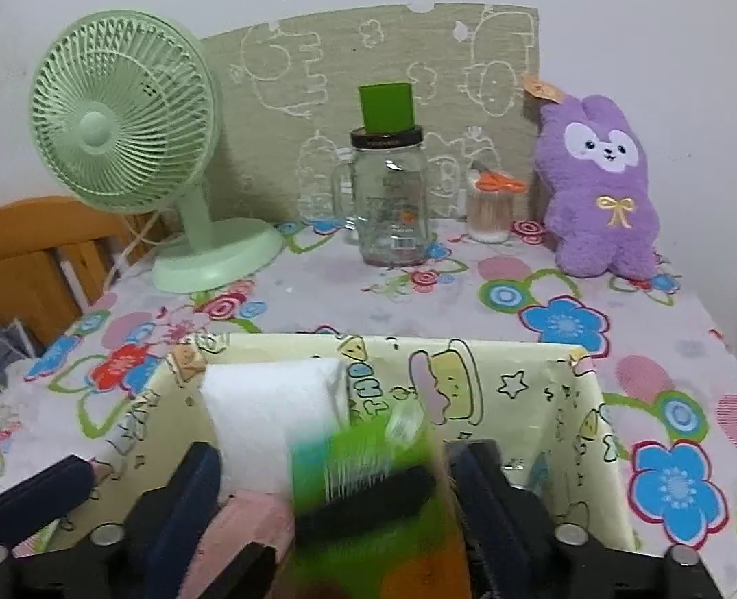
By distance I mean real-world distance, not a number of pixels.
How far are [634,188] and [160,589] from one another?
1.561 feet

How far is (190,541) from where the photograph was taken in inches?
3.08

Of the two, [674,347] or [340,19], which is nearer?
[674,347]

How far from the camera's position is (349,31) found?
436mm

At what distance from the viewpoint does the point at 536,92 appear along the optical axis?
0.420m

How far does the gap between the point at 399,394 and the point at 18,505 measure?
16.1 centimetres

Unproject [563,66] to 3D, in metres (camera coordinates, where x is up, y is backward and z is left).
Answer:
(0.284, -0.415, -0.238)

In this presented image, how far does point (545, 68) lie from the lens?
16.58 inches

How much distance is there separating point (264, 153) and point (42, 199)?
44.5 centimetres

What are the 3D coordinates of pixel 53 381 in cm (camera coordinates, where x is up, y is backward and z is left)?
(-7.4, -32.9, 31.1)

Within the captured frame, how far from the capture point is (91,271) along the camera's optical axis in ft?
2.122

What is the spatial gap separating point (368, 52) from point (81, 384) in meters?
0.478

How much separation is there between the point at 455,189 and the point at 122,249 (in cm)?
55.1

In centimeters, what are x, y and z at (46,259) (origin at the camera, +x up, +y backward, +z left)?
(9.7, -65.2, 62.7)

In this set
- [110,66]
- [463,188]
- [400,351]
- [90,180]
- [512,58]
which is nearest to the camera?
[400,351]

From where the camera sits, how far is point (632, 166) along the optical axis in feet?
1.214

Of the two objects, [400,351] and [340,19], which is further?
[340,19]

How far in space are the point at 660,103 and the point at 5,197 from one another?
1.119 m

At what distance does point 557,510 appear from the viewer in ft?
0.473

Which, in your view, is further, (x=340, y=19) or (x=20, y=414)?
(x=340, y=19)

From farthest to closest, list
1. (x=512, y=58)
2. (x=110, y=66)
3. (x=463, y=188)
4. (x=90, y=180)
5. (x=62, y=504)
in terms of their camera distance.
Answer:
(x=463, y=188)
(x=512, y=58)
(x=90, y=180)
(x=110, y=66)
(x=62, y=504)

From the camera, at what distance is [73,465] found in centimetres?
11.1

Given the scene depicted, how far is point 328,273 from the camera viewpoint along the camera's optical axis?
1.450 ft
